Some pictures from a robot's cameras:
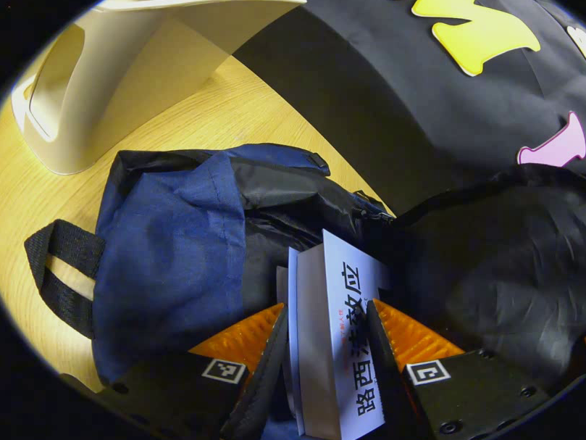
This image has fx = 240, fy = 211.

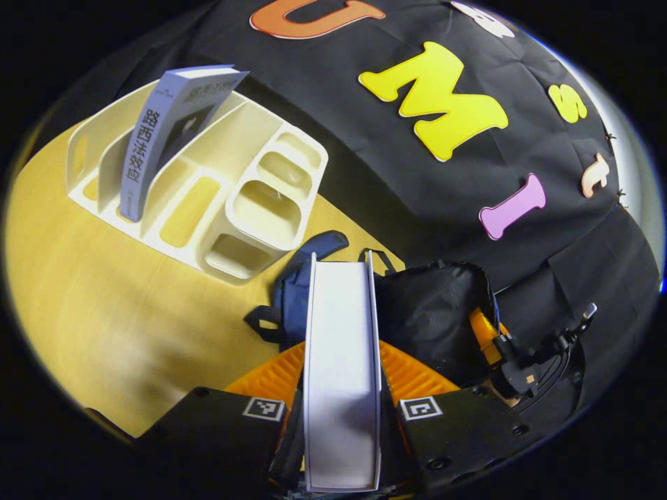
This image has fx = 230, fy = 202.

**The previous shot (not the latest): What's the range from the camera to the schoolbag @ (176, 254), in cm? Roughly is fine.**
Approximately 12 cm

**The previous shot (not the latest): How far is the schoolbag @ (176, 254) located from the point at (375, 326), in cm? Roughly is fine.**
Approximately 12 cm

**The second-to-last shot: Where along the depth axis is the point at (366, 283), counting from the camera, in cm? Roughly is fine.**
Approximately 15 cm

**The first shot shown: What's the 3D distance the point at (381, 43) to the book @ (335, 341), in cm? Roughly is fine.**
Approximately 47 cm

